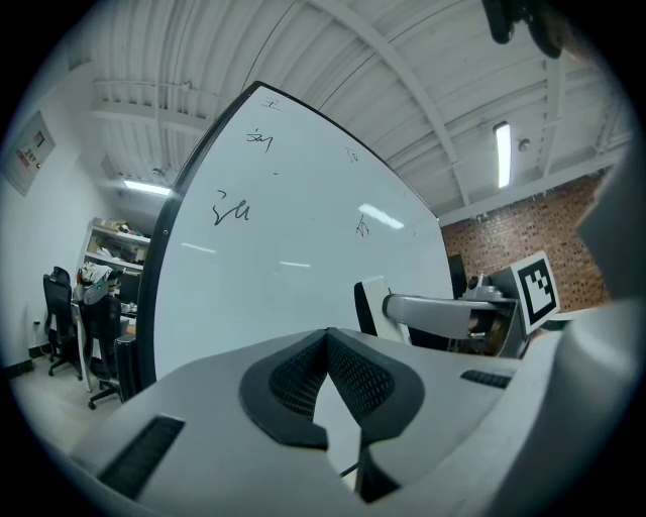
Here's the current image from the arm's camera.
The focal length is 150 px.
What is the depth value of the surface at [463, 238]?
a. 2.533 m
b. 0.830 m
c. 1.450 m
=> a
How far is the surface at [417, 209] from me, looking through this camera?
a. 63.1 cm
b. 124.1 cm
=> a
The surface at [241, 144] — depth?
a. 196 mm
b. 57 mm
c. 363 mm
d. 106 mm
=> a
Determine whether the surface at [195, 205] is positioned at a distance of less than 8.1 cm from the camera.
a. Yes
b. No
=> b
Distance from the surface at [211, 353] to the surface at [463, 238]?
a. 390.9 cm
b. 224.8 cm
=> a
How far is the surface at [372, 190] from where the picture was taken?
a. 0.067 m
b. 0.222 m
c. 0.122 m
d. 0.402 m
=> d
